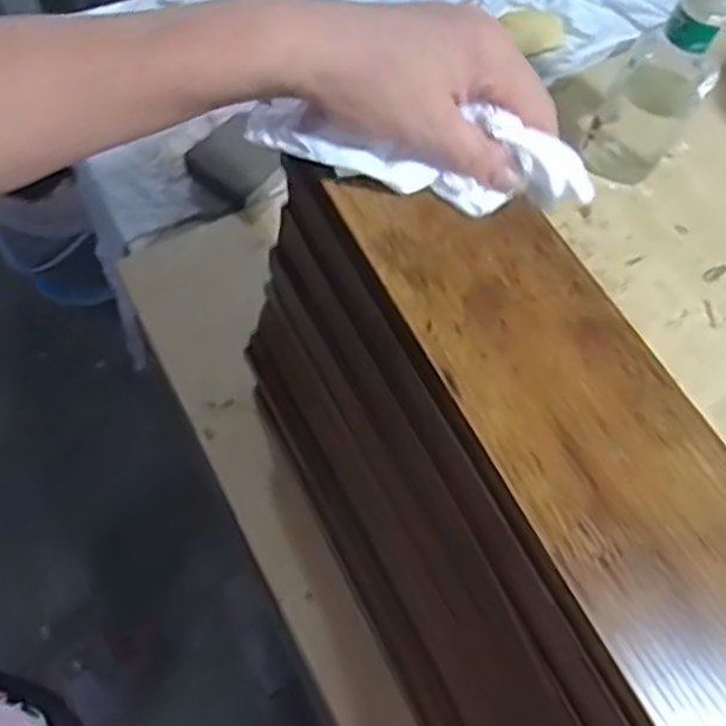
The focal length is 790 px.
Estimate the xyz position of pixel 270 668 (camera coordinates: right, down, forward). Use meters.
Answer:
(-0.143, 0.421, 1.271)

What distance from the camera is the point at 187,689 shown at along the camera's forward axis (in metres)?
1.252

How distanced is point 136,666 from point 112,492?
25.7cm

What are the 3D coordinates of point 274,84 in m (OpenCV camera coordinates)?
(-0.037, -0.115, 0.308)

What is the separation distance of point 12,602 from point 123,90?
46.12 inches

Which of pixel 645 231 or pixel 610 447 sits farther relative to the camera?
pixel 645 231

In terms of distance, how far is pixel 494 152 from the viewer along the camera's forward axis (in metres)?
0.346

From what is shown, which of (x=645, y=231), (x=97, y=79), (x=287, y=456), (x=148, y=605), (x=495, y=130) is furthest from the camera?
(x=148, y=605)

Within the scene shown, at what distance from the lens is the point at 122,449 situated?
1.383 m

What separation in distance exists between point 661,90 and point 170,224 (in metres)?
0.404

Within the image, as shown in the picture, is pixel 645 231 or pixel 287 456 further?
pixel 645 231

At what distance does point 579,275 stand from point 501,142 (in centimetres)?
6.7

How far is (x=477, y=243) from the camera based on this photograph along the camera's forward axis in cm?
35.3

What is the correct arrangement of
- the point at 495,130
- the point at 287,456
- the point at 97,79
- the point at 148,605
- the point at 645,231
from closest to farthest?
the point at 97,79 < the point at 495,130 < the point at 287,456 < the point at 645,231 < the point at 148,605

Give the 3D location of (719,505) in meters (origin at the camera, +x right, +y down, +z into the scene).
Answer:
(0.127, 0.046, 0.319)

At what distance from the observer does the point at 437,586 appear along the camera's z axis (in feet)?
1.549

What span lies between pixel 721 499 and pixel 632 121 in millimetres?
402

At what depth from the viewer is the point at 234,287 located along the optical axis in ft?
1.934

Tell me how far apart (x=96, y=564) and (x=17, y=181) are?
1.087m

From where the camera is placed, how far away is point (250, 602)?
127.2cm

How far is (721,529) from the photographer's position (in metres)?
0.315

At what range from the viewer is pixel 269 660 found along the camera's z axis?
127.1 cm
